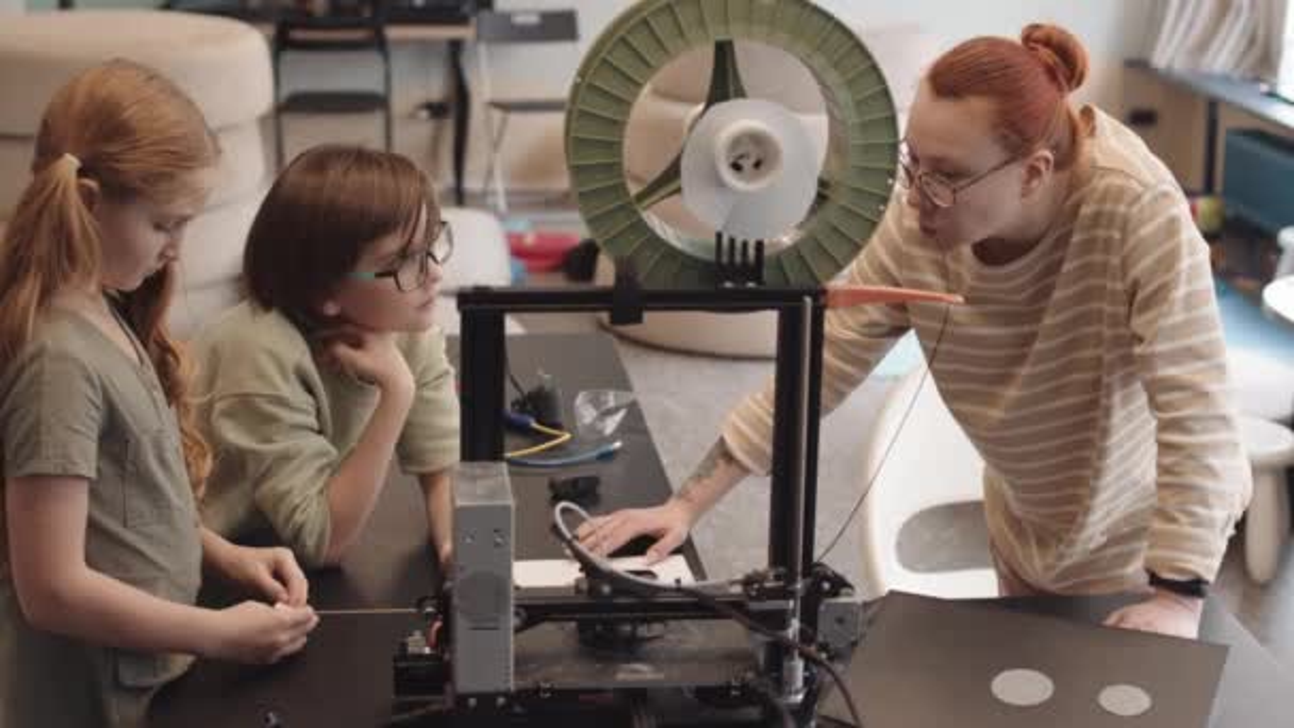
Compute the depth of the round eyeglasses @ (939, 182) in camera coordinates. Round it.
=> It's roughly 3.0 m from the lens.
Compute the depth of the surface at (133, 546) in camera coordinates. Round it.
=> It's roughly 2.8 m from the lens.
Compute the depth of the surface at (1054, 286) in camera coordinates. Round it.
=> It's roughly 3.1 m from the lens.
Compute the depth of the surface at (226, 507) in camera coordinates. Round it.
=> It's roughly 3.1 m from the lens.
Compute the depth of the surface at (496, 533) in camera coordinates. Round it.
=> It's roughly 2.5 m from the lens.
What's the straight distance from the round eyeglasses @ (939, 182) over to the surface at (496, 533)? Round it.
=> About 0.8 m apart.
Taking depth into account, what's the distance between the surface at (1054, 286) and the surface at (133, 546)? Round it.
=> Roughly 1.2 m in a straight line.
